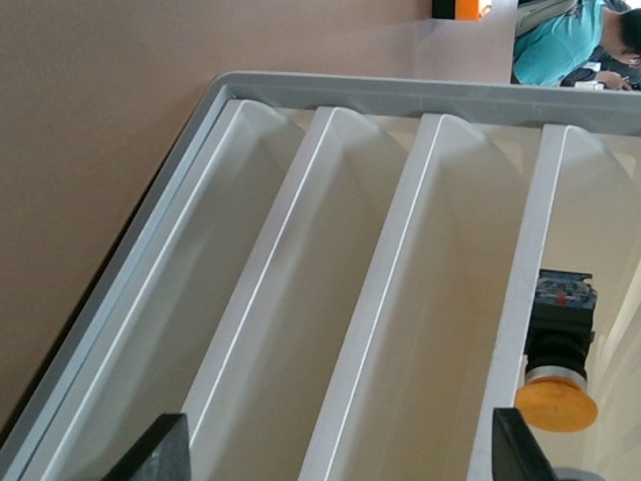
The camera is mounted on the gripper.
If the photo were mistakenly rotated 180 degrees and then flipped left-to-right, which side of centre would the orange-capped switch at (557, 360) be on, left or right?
right
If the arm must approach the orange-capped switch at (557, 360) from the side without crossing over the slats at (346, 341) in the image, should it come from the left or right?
right
